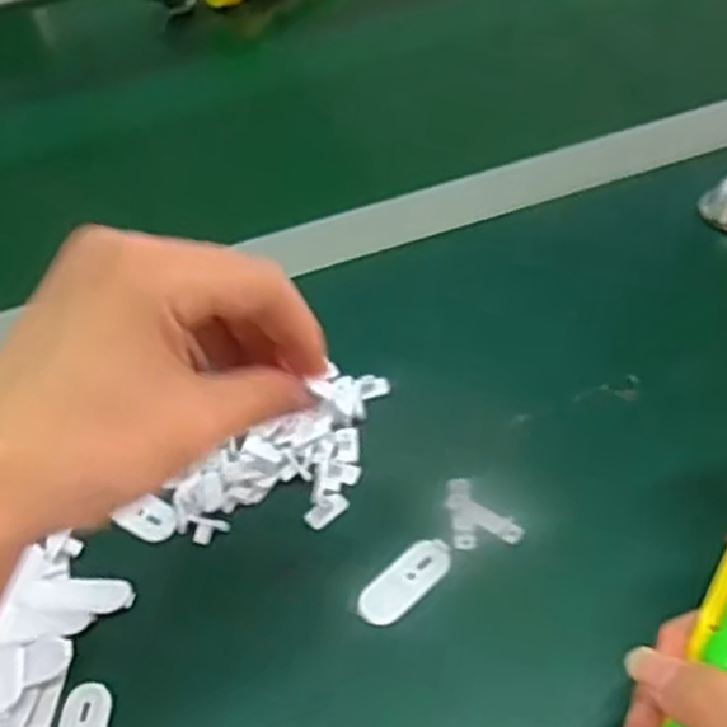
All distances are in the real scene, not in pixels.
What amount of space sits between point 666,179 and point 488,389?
210 millimetres

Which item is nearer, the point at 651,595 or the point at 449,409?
the point at 651,595

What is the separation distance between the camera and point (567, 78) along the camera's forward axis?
2.946 feet

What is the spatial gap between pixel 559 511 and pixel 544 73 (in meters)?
0.60

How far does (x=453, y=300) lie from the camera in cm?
50.5

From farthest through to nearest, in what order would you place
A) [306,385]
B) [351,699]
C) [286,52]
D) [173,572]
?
[286,52] → [173,572] → [351,699] → [306,385]

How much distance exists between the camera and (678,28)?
0.87m

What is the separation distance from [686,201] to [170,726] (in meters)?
0.43

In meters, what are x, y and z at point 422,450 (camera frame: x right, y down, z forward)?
(0.030, 0.044, 0.447)

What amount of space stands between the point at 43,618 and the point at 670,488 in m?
0.30

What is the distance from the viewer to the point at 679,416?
1.472ft

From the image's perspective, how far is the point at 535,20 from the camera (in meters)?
0.87

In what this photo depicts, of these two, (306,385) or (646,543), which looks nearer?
(306,385)

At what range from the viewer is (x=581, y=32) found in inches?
34.59

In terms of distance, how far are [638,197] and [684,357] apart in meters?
0.14

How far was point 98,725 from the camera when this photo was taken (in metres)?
0.36

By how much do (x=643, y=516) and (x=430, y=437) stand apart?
0.357 ft

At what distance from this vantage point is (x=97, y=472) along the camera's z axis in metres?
0.24

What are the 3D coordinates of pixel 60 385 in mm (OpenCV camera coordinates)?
(-83, 6, 239)

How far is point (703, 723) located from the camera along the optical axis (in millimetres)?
282

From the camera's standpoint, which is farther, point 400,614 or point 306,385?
point 400,614

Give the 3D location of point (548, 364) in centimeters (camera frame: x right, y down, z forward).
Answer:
(9.9, 0.0, 47.4)

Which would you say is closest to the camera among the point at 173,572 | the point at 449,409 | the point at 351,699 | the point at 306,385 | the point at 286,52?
the point at 306,385
